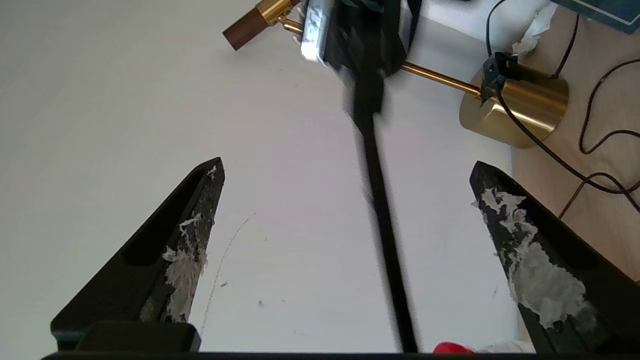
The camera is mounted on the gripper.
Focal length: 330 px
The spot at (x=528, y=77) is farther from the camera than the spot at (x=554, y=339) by 15.8 inches.
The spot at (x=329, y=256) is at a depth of 17.4 inches.
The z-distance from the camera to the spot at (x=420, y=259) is 17.9 inches.
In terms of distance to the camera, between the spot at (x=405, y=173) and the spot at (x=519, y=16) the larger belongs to the spot at (x=519, y=16).
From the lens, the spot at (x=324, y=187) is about 19.2 inches away.
